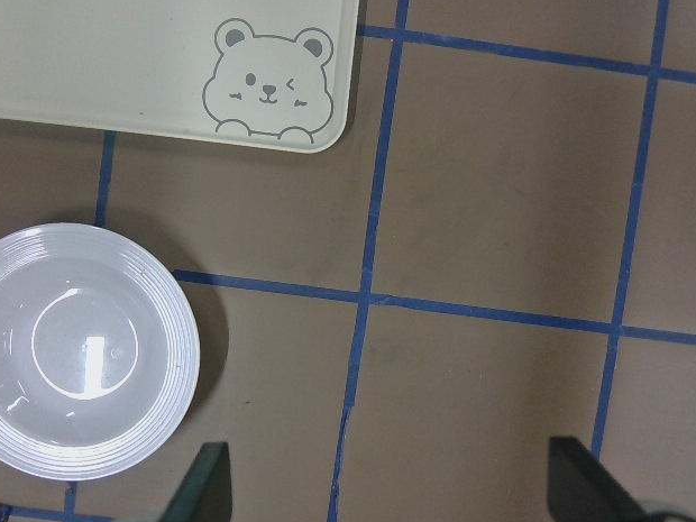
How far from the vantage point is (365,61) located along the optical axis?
18.48 inches

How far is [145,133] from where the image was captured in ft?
1.53

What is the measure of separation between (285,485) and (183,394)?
0.13 m

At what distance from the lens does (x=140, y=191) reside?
0.47m

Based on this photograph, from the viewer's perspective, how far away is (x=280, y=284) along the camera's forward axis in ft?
1.57

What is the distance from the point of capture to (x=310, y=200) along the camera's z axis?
47.5 cm

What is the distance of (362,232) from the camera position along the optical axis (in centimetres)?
47.8

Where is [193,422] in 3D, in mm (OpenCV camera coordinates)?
(-143, 150, 484)

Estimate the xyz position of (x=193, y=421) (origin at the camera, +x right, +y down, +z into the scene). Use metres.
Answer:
(-0.143, 0.149, 0.484)

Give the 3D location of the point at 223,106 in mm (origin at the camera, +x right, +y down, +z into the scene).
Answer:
(-111, -138, 467)

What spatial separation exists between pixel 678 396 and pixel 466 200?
0.28m

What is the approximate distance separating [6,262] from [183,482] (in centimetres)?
40.9

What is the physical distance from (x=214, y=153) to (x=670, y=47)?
426mm

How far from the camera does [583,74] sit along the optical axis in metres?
0.47

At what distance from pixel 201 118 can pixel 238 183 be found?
66 mm

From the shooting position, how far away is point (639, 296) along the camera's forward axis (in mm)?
488

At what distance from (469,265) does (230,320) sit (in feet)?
0.74

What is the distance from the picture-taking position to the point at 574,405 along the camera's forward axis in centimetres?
49.3
